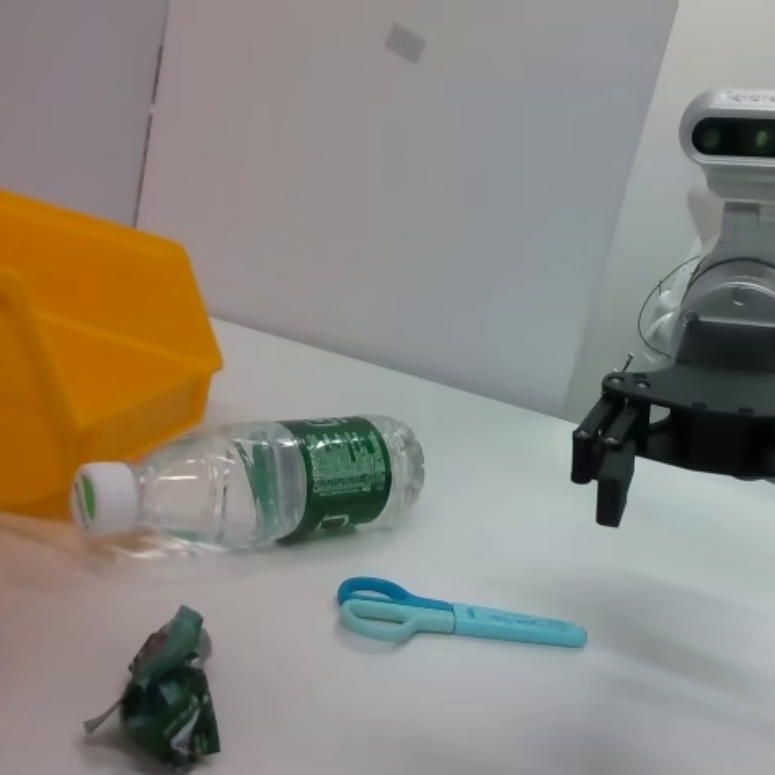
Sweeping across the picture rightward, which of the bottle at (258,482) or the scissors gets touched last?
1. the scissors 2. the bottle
1
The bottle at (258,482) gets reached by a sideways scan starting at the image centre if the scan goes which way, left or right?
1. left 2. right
1
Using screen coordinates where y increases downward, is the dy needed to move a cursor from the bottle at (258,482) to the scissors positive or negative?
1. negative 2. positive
2
